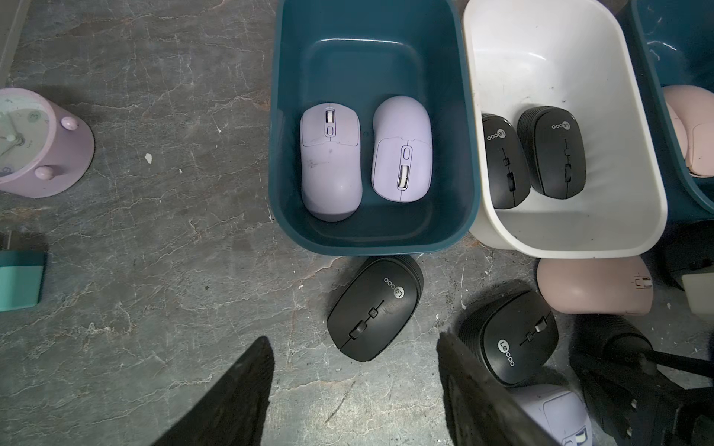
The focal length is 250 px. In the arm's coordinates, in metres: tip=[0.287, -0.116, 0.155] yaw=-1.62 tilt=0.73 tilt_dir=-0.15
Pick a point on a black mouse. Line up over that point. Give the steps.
Black mouse: pixel (373, 310)
Where the gripper would land: (344, 315)
Error right in the picture ≈ 0.024 m
Error up in the picture ≈ 0.004 m
Picture right, in the arm's axes = (cos(yaw), sin(yaw)) = (cos(-1.62), sin(-1.62)) = (-0.049, -0.999)
Picture up, in the arm's axes = (-sin(yaw), cos(yaw)) = (0.999, -0.049)
Move = error right * picture right + error up * picture up = 0.024 * (-0.049, -0.999) + 0.004 * (0.999, -0.049) = (0.003, -0.024) m
Goal = tip + move = (0.287, -0.116) + (0.003, -0.024) = (0.290, -0.140) m
Distance to move = sqrt(0.003^2 + (-0.024)^2) = 0.024 m
Lined up already (within 0.02 m)? 0.024 >= 0.02, so no
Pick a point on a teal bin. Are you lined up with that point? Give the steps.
Teal bin: pixel (358, 53)
Where the gripper would land: (344, 315)
Error right in the picture ≈ 0.015 m
Error up in the picture ≈ 0.263 m
Picture right, in the arm's axes = (cos(yaw), sin(yaw)) = (cos(-1.62), sin(-1.62)) = (-0.049, -0.999)
Picture up, in the arm's axes = (-sin(yaw), cos(yaw)) = (0.999, -0.049)
Move = error right * picture right + error up * picture up = 0.015 * (-0.049, -0.999) + 0.263 * (0.999, -0.049) = (0.262, -0.028) m
Goal = tip + move = (0.287, -0.116) + (0.262, -0.028) = (0.549, -0.144) m
Distance to move = sqrt(0.262^2 + (-0.028)^2) = 0.263 m
Lined up (within 0.02 m)? 0.263 >= 0.02, so no
